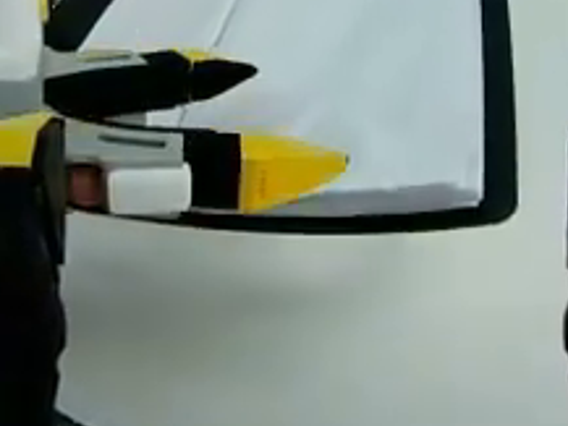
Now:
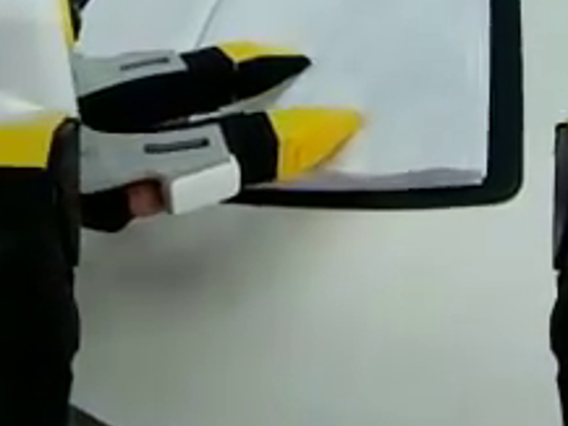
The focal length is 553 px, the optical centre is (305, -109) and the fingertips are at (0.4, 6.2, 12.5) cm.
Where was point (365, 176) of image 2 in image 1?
[366, 202]
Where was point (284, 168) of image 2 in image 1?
[290, 197]
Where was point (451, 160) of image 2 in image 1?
[449, 185]
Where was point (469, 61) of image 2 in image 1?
[464, 93]
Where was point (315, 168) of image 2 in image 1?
[318, 196]
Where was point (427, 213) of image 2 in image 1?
[426, 235]
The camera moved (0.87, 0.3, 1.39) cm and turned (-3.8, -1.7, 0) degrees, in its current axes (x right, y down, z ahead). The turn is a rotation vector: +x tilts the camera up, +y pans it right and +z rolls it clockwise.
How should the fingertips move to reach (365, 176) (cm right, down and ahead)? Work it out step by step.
In image 1: (366, 202)
Lens distortion: too large to triangulate
Estimated depth ≈ 21.8 cm
Right of the camera ≈ 2.6 cm
Down from the camera ≈ 12.5 cm
From the fingertips = (right, down, depth) - fingertips = (2.6, 12.5, 21.8) - (0.4, 6.2, 12.5) = (2.2, 6.3, 9.3) cm
Would closing now pinch that exact spot? no
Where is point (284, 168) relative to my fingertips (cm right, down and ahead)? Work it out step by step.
In image 1: (290, 197)
Lens distortion: large, but it mostly cancels out here
Without the rotation = (290, 197) rotated by (3.8, 1.7, 0) degrees = (307, 151)
Parallax in x = 307 - 284 = 23 px
Pixels from centre = 307 - 305 = 2 px
Depth = (focal length * move right - pixels from centre * move ahead) / parallax = (553 * 0.87 - 2 * 1.39) / 23 = (481.11 - 2.78) / 23 = 478.33 / 23 = 20.8 cm
Right of the camera ≈ -0.9 cm
Down from the camera ≈ 11.5 cm
From the fingertips = (right, down, depth) - fingertips = (-0.9, 11.5, 20.8) - (0.4, 6.2, 12.5) = (-1.3, 5.3, 8.3) cm
Would closing now pinch that exact spot? no
